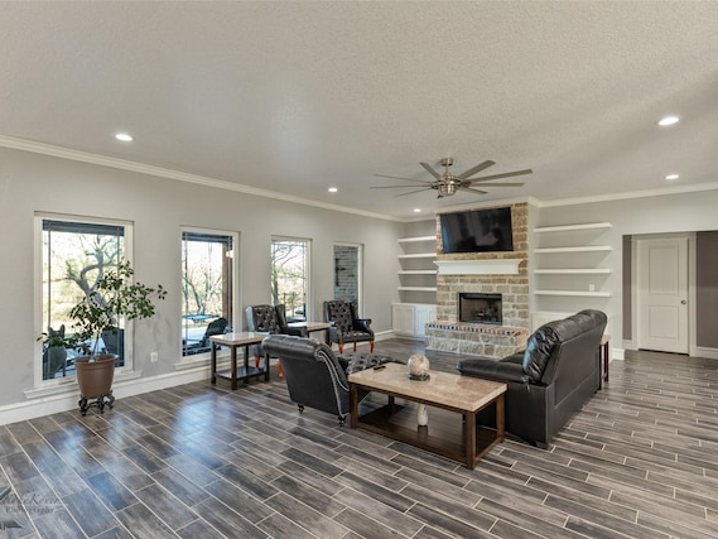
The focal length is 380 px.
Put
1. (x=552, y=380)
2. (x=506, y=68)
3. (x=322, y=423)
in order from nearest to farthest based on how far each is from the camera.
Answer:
(x=506, y=68), (x=552, y=380), (x=322, y=423)

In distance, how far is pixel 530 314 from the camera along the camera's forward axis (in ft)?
22.1

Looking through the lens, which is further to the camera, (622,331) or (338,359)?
(622,331)

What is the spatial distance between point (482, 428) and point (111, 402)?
395 cm

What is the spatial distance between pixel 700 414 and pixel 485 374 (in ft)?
8.14

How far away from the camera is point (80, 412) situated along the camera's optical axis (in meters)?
4.12

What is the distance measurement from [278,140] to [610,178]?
4.65m

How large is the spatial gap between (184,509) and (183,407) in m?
2.03

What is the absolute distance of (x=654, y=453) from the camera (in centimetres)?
301

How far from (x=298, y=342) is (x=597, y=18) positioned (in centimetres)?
316

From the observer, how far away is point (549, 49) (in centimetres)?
227

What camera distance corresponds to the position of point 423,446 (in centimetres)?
312

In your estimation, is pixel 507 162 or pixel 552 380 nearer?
pixel 552 380

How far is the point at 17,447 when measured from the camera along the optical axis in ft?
10.8

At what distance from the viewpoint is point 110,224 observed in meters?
4.62

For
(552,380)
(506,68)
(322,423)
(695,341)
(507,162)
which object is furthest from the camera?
(695,341)

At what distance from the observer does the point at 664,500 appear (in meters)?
2.40

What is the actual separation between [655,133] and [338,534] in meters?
4.34

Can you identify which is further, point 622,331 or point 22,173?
point 622,331

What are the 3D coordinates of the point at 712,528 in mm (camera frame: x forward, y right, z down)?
(2134, 2040, 1493)

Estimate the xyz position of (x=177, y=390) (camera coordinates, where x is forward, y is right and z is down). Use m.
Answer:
(4.86, -2.31, 1.54)

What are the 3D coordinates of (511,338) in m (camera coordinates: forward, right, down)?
(6.42, 2.62, 1.19)

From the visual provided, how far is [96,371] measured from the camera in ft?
13.2
